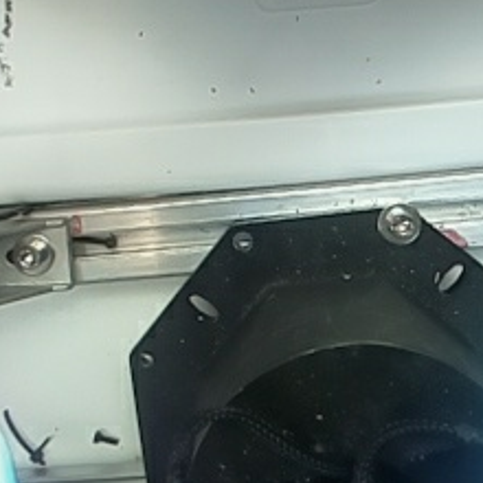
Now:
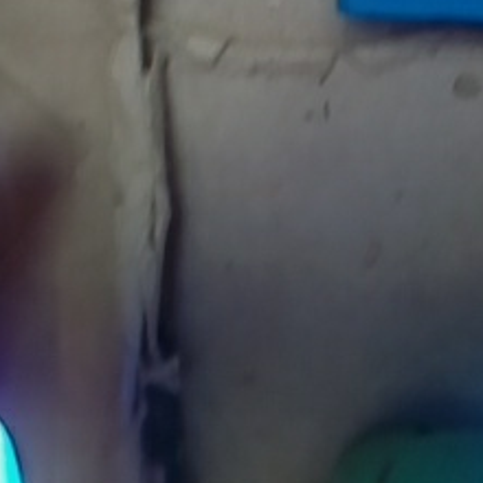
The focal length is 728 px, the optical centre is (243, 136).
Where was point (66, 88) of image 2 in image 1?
out of view
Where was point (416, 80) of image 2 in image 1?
out of view
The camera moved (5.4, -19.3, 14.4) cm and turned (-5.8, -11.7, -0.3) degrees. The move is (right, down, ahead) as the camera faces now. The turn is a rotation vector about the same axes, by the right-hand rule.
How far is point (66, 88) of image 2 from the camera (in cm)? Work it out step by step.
In image 1: out of view, so can't triangulate
Estimated depth ≈ 11.9 cm
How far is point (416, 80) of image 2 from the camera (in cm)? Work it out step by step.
In image 1: out of view, so can't triangulate
Estimated depth ≈ 10.9 cm
